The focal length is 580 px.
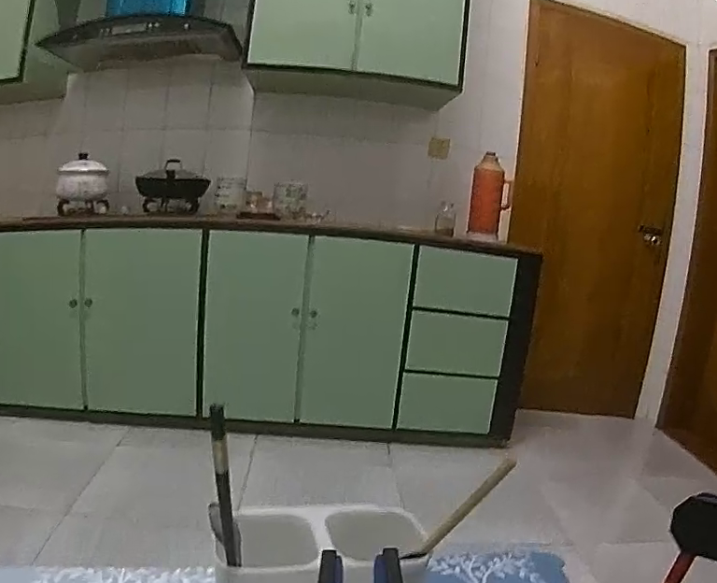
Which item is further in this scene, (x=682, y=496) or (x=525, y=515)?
(x=682, y=496)

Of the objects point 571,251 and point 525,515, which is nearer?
point 525,515

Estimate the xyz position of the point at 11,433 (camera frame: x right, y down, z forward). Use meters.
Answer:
(-1.317, 0.469, 1.832)

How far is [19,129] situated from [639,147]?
9.795ft

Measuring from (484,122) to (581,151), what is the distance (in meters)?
0.50

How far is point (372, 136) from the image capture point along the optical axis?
2480 millimetres

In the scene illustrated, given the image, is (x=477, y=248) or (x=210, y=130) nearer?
(x=477, y=248)

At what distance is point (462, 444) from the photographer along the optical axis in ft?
7.05

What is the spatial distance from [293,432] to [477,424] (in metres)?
0.71

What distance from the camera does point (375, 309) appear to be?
203.6 cm

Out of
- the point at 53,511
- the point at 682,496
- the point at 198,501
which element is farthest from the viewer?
the point at 682,496

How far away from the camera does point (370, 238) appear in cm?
199.4

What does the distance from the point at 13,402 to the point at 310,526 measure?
211.9 centimetres

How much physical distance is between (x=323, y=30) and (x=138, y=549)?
1809 millimetres

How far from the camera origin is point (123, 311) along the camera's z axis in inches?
77.71

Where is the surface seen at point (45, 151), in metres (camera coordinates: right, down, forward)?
(-1.439, -0.726, 2.354)

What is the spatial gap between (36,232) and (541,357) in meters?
2.31

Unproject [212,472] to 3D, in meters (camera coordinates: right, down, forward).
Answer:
(-0.477, 0.573, 1.744)

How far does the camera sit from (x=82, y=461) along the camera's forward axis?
1.69 meters

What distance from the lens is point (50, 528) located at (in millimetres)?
1283

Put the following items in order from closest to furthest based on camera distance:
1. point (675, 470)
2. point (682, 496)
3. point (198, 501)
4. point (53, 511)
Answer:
point (53, 511) < point (198, 501) < point (682, 496) < point (675, 470)

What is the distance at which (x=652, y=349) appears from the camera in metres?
2.75

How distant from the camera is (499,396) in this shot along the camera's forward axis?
2119mm
